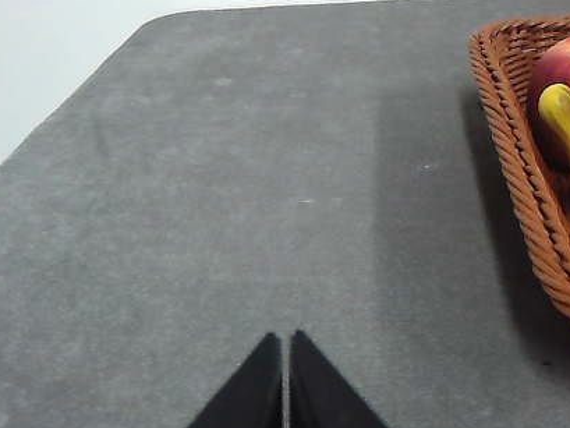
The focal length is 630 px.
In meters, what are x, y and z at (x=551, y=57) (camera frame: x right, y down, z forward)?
(0.141, -0.083, 0.334)

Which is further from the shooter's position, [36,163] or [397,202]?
[36,163]

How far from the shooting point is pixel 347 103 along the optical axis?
1.588ft

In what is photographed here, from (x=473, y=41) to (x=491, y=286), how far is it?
17.9 cm

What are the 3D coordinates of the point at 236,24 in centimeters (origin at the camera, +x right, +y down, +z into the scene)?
(-5.4, -20.9, 69.1)

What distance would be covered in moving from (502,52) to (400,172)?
0.10 metres

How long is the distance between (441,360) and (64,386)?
0.16 metres

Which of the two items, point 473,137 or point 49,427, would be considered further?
point 473,137

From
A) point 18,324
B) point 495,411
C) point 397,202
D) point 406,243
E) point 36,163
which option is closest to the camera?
point 495,411

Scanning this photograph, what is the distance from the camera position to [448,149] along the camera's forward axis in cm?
41.3

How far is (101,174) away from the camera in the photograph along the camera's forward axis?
42.7 centimetres

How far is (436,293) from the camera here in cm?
30.2

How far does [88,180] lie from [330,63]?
247 mm

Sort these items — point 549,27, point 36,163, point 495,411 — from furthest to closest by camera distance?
point 36,163
point 549,27
point 495,411

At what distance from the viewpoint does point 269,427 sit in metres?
0.10

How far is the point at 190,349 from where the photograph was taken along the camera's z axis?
288 mm

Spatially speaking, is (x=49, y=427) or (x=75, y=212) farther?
(x=75, y=212)

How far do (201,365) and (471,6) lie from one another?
0.52m

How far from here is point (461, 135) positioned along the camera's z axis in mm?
425

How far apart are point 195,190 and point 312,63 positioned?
0.720 feet

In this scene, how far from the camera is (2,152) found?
84.4cm

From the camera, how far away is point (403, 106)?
47.0 centimetres

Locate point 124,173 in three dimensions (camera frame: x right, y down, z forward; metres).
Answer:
(-0.108, -0.027, 0.425)
